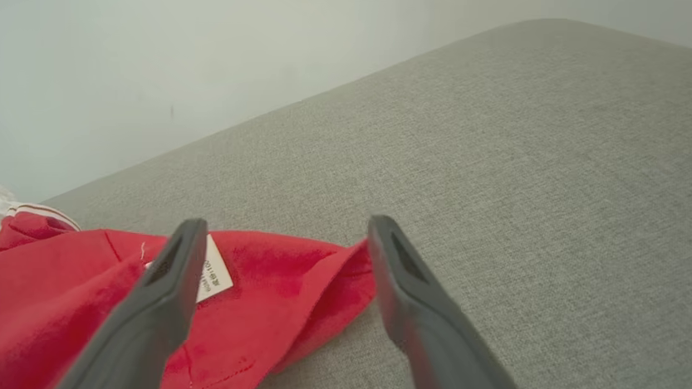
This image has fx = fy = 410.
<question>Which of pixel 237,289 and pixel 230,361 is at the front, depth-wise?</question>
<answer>pixel 230,361</answer>
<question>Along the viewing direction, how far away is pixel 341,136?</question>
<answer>32.3 cm</answer>
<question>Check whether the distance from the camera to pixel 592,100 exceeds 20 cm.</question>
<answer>yes</answer>
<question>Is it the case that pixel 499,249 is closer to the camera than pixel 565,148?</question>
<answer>yes</answer>
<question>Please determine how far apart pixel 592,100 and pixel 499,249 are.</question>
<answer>14.9 cm</answer>
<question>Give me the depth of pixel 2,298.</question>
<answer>18.1 cm</answer>
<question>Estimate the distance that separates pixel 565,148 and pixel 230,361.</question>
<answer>21.4 cm</answer>
